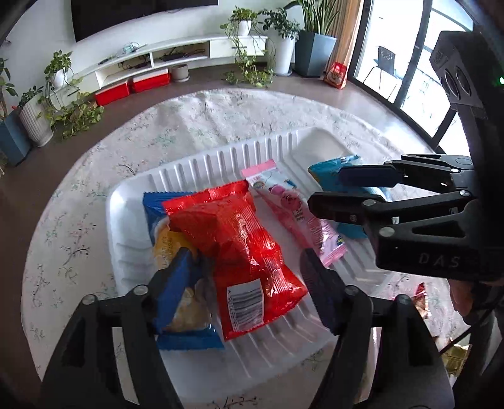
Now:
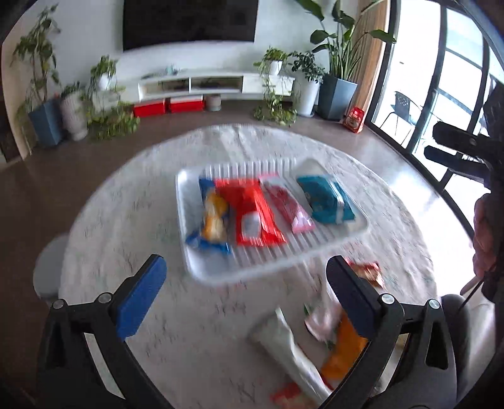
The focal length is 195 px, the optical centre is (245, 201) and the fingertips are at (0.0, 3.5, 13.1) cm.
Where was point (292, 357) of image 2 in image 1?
out of view
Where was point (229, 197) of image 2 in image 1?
[195, 236]
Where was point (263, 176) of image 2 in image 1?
[252, 172]
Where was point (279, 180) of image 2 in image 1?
[279, 173]
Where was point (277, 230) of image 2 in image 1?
[291, 279]
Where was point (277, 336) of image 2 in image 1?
out of view
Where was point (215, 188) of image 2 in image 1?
[170, 218]
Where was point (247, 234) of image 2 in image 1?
[243, 324]
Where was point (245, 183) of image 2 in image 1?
[222, 194]
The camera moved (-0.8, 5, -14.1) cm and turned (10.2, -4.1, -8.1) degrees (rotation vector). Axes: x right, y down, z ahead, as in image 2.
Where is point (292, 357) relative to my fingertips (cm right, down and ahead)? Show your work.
Same point in image 1: out of view, so can't triangulate
Estimated depth ≈ 13.4 cm
Right of the camera ≈ 4.4 cm
Down from the camera ≈ 14.5 cm
Offset = (right, down, depth) - fingertips = (4.4, 14.5, 13.4) - (0.0, 3.5, 13.1) = (4.4, 11.0, 0.3) cm
Between the fingers? no
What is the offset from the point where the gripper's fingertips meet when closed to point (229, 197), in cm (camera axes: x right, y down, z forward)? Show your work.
Same point in image 1: (195, 236)
Lens distortion: small
Without the rotation = (195, 236) rotated by (-10.2, 4.1, 8.1) degrees = (201, 266)
Disparity in y = 266 - 197 = 69 px
Pixels from centre = 266 - 201 = 65 px
Depth = (focal length · move down - pixels from centre · move ahead) / disparity = (195 · 5 - 65 · (-14.1)) / 69 = (975 - (-916.5)) / 69 = 1891.5 / 69 = 27.4 cm
Right of the camera = (x - centre x) · depth / focal length = (229 - 245) · 27.4 / 195 = -2.2 cm
Down from the camera = (y - centre y) · depth / focal length = (197 - 201) · 27.4 / 195 = -0.6 cm
Offset = (right, down, depth) - fingertips = (-2.2, -0.6, 27.4) - (0.0, 3.5, 13.1) = (-2.2, -4.1, 14.3) cm
Between the fingers? no
